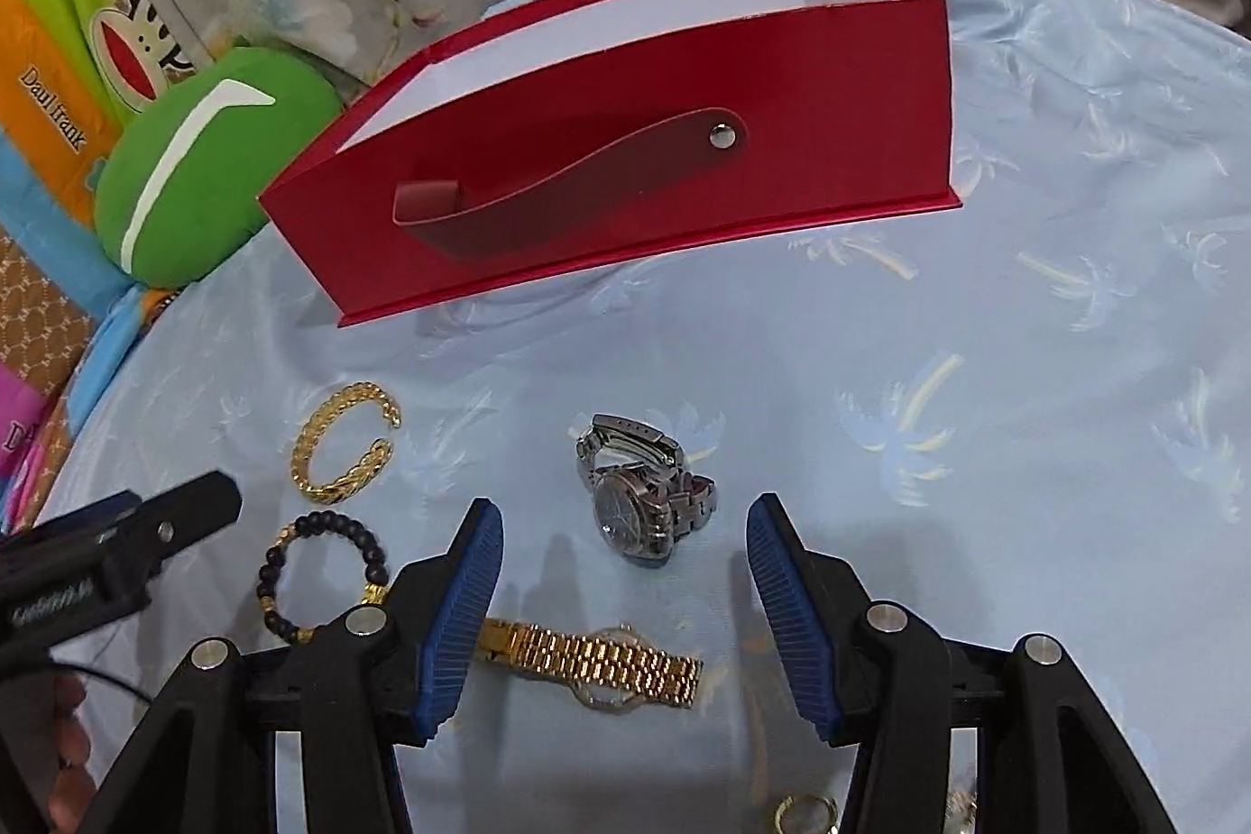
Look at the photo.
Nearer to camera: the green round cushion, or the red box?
the red box
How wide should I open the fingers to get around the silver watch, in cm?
around 3.2 cm
